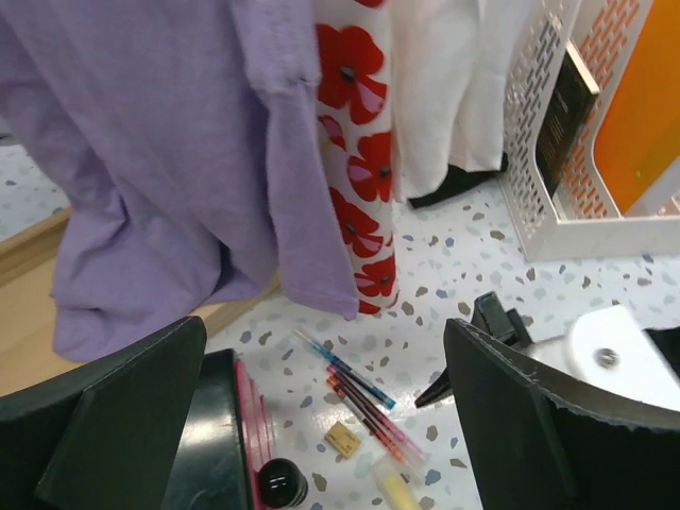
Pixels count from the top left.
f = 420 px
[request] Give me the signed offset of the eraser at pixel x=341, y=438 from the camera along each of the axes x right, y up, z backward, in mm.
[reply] (-5, -184, -422)
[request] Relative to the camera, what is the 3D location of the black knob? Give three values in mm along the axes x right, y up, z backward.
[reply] (-41, -150, -269)
